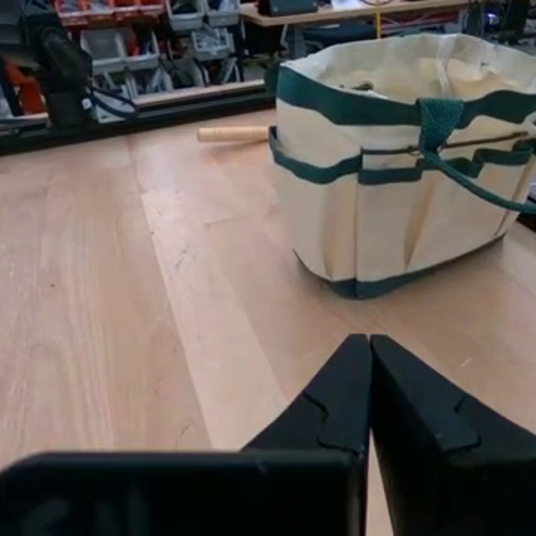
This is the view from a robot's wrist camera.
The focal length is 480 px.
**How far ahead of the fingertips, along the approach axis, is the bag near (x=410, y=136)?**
around 6.8 in

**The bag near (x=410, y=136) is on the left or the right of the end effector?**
right

